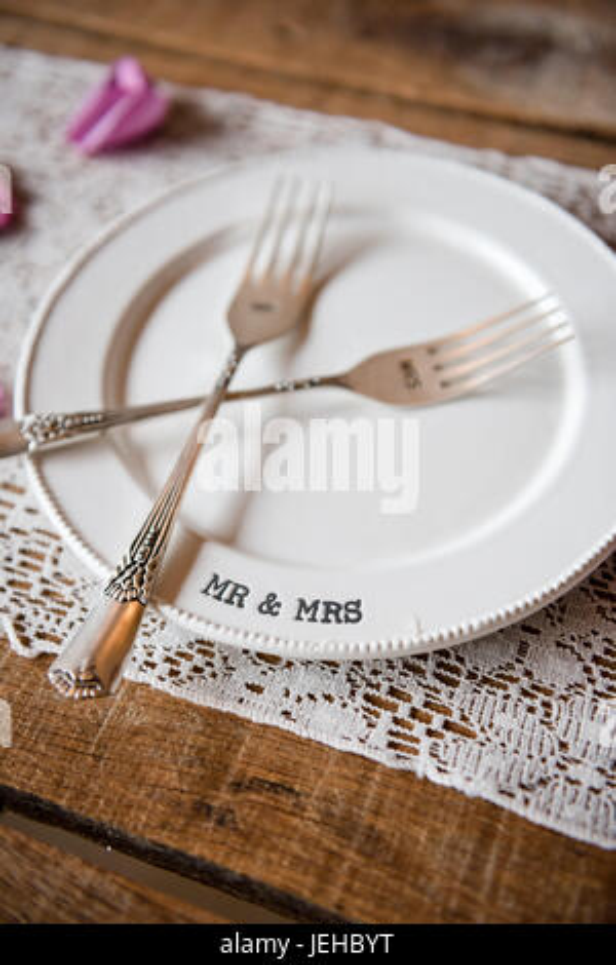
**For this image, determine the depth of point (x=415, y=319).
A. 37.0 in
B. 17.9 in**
B

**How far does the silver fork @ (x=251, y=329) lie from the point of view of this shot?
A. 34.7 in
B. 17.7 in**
B

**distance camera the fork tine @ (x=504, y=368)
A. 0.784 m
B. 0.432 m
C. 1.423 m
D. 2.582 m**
B

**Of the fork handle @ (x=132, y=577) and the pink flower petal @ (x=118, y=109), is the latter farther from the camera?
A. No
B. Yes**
B

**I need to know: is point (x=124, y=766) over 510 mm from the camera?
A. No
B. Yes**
A

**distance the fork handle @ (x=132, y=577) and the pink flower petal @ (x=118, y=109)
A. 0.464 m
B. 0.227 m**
B

